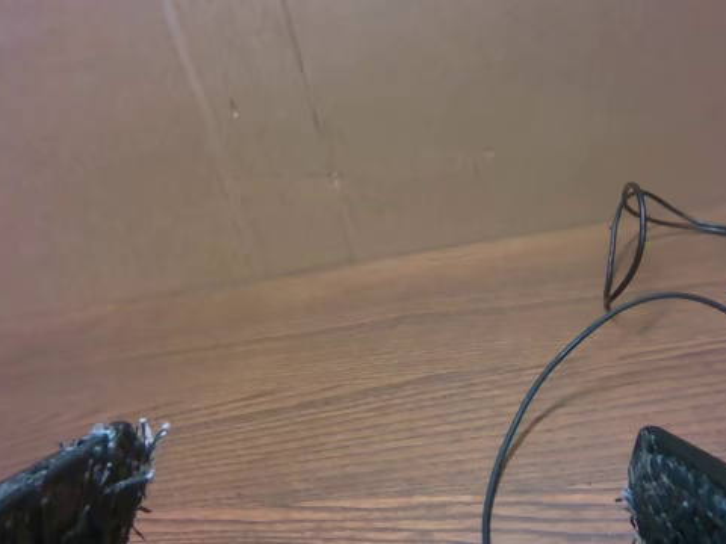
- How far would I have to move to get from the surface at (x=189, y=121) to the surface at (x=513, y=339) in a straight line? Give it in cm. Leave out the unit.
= 47.1
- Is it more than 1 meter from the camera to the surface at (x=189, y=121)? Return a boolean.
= false
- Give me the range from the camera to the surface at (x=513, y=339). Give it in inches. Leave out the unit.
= 16.5
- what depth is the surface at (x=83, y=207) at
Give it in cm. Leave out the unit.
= 70.7
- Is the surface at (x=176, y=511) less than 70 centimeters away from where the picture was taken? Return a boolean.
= true
